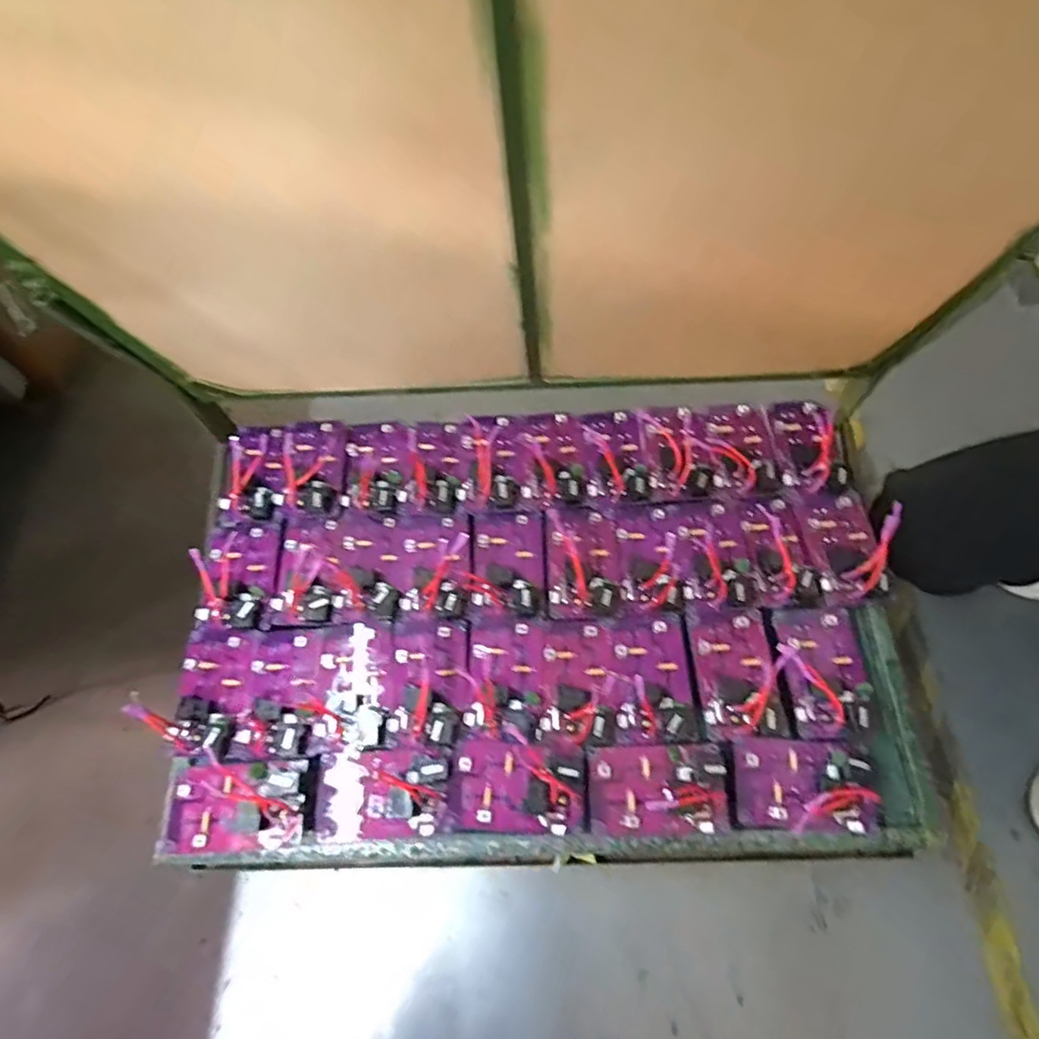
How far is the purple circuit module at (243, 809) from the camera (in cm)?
62.8
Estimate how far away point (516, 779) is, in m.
0.612
